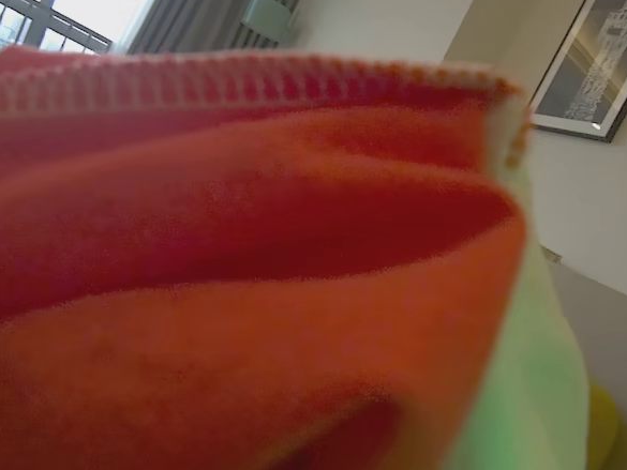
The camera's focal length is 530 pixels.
**Would you say point column 613, row 229 lies more than 3 meters from where the camera is?**
No.

**How much is the distance from point column 553, row 60 to point column 603, row 42? Use meters.**
0.2 meters.

**Okay, point column 393, row 48 versus point column 553, row 60: which one's closer to the camera?**
Point column 553, row 60.

**distance point column 613, row 229 and point column 550, row 19
Use meters.**
1.1 meters.

